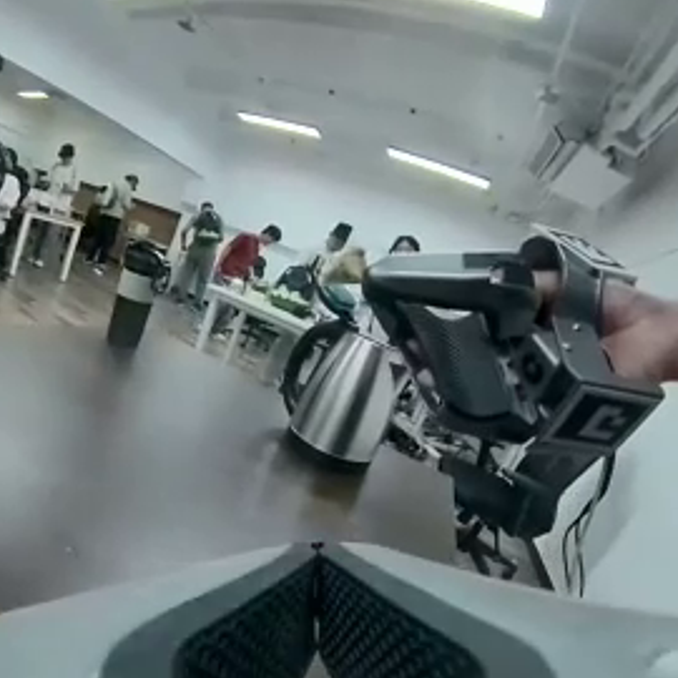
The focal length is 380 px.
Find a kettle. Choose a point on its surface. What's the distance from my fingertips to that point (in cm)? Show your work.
Where the fingertips would meet: pixel (345, 533), depth ≈ 11.0 cm
Kettle: pixel (342, 408), depth ≈ 56.9 cm
Ahead = object depth - fingertip depth = 56.9 - 11.0 = 45.9 cm
Right of the fingertips ≈ 2.8 cm
Down from the fingertips ≈ 2.0 cm
Straight-line distance = √(ahead² + right² + down²) = √(45.9² + 2.8² + 2.0²) = 46.0 cm
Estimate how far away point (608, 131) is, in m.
2.037
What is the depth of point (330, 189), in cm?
492.3
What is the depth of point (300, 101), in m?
4.511
